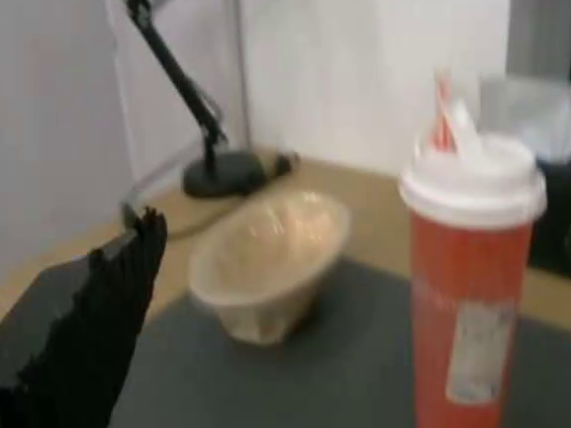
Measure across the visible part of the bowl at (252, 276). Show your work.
True size ≈ 18.2 cm
Opposite edges: (224, 326), (302, 191)
Apparent size = sqrt((302 - 224)^2 + (326 - 191)^2) = 156 px
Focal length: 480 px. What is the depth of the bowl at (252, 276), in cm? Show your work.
Depth = focal length * true size / apparent size = 480 * 18.2 / 156 = 56.0 cm
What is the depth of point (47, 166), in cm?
105.1
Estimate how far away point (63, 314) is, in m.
0.081
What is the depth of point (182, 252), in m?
0.653
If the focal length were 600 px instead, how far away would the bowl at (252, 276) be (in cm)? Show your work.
Depth = focal length * true size / apparent size = 600 * 18.2 / 156 = 70.0 cm
